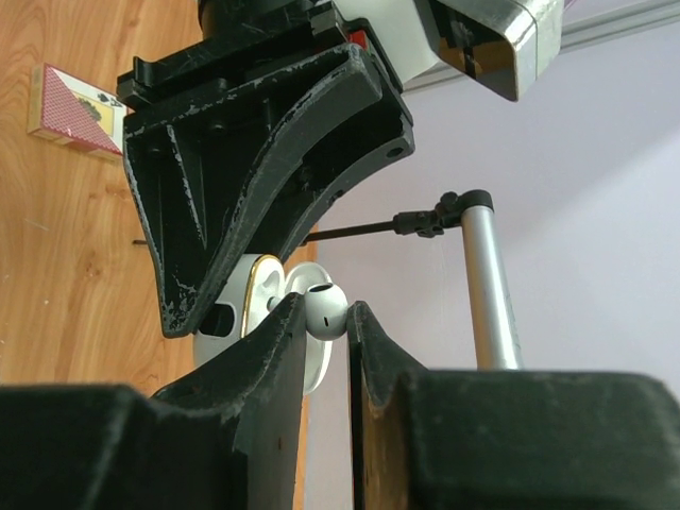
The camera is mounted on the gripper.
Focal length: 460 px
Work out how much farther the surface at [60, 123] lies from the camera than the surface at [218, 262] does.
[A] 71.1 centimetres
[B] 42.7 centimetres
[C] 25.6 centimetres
C
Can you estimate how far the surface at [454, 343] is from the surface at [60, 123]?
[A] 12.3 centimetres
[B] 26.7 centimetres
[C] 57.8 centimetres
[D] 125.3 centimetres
C
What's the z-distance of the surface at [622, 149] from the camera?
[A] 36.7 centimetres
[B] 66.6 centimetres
B
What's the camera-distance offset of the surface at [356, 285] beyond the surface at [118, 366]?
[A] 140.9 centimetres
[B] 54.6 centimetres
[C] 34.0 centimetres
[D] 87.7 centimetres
C
